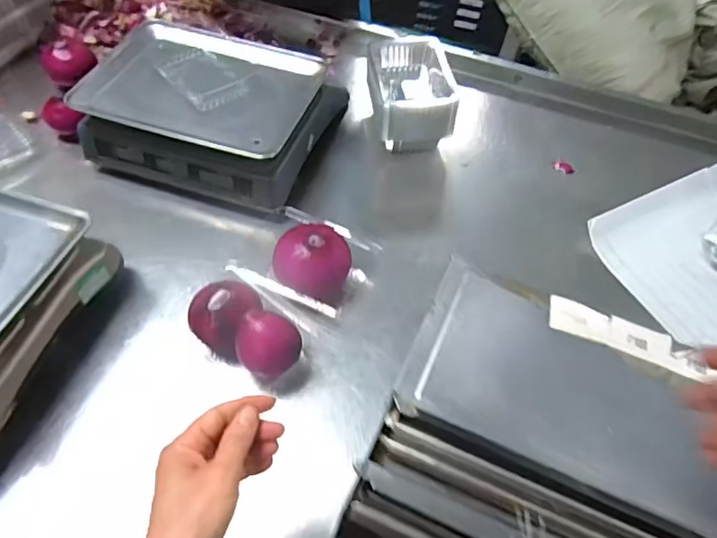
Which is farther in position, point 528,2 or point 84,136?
point 528,2

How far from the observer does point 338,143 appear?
96.1 centimetres

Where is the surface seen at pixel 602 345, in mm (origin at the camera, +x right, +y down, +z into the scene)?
(237, 74, 495)

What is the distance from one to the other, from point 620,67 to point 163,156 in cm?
147.2

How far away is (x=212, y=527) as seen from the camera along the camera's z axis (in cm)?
33.3

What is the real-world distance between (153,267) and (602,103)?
2.822 feet

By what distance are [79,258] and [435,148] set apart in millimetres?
571

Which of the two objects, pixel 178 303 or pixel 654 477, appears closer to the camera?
pixel 654 477

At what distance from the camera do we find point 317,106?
825 mm

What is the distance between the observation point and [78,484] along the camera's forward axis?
62.5 cm

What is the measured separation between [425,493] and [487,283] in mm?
213

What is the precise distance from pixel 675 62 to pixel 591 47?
0.291 metres

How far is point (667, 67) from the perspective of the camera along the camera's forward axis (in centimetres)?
165.4

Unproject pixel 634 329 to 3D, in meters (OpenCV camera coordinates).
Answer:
(0.273, 0.060, 0.506)

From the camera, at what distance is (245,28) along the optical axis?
105.3 centimetres

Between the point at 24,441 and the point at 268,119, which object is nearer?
the point at 24,441

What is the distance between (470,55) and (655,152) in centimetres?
39.0

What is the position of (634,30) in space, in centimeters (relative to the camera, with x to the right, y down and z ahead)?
(83.5, -72.0, 154.8)

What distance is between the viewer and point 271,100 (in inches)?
30.55

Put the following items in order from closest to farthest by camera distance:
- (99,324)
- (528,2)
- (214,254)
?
(99,324) < (214,254) < (528,2)

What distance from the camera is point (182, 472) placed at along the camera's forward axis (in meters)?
0.349

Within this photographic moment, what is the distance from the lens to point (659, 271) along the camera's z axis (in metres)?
0.747

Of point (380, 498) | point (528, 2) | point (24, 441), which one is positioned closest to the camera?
point (380, 498)
